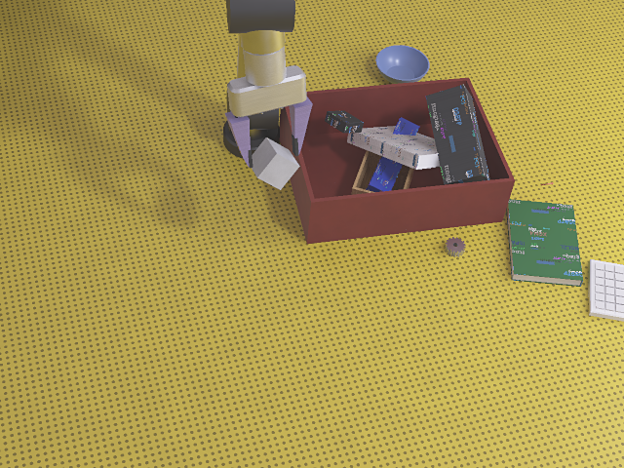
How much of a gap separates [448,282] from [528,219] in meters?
0.23

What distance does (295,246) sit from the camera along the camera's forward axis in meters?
2.04

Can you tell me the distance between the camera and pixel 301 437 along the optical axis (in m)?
1.77

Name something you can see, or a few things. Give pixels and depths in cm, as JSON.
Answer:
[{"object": "gear", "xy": [454, 247], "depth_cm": 204.3}, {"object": "box", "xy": [457, 136], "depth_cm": 203.1}]

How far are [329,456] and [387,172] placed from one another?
2.029 feet

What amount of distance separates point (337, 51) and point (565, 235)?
0.70 meters

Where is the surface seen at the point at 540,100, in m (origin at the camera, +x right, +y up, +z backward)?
(0.511, 0.297, -2.362)

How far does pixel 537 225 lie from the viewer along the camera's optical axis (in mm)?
2089

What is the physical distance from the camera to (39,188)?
2.09 metres

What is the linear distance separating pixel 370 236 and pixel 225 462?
56.2 cm

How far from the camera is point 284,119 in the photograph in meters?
2.14

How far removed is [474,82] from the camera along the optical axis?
238.7 centimetres

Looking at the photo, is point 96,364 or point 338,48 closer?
point 96,364

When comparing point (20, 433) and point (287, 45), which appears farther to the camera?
point (287, 45)

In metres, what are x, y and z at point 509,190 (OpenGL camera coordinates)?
(0.382, 0.084, -2.044)

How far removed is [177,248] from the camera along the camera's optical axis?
6.607 ft

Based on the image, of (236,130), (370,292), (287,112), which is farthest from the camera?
(287,112)

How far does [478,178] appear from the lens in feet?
6.61
